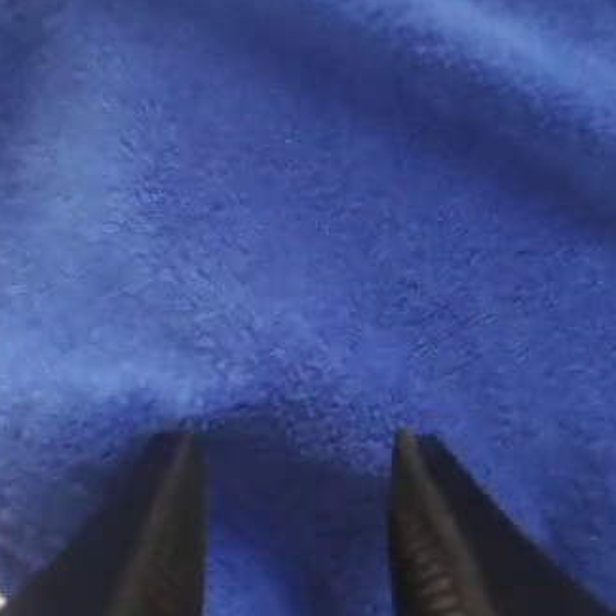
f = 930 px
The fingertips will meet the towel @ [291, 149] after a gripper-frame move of 0.0 cm left, 4.0 cm up and 2.8 cm forward.
